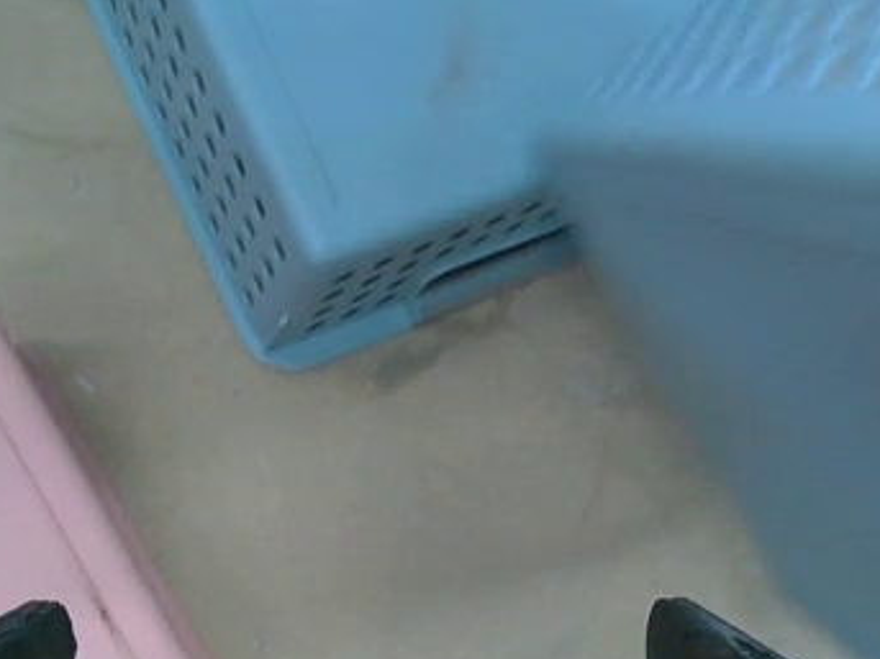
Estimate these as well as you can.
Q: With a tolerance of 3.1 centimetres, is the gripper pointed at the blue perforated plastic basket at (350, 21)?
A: yep
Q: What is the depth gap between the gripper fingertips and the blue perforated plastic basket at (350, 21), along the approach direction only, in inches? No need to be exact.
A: 9 inches
